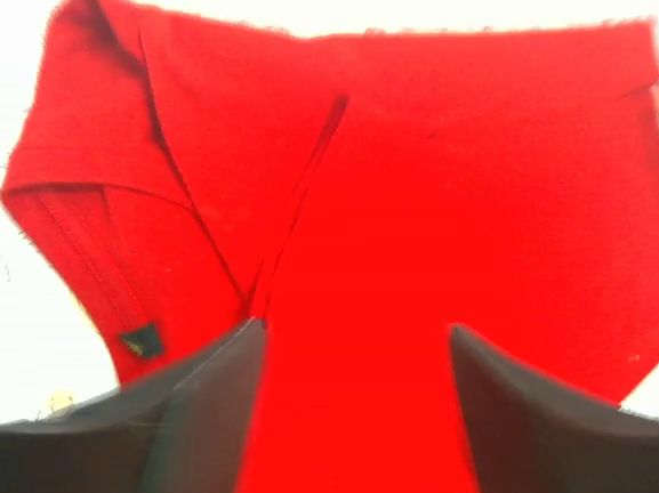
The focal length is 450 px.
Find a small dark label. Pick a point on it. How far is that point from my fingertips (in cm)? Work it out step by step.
Where the fingertips would meet: at (352, 331), depth ~ 14.9 cm
Small dark label: at (143, 341), depth ~ 21.5 cm
Ahead = object depth - fingertip depth = 21.5 - 14.9 = 6.6 cm
Right of the fingertips ~ -10.1 cm
Down from the fingertips ~ 1.3 cm
Distance = sqrt(ahead**2 + right**2 + down**2) = sqrt(6.6**2 + (-10.1)**2 + 1.3**2) = 12.1 cm
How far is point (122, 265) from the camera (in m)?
0.213
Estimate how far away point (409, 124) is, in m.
0.312
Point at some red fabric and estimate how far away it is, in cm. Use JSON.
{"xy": [371, 192], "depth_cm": 29.1}
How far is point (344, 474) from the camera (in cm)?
26.2
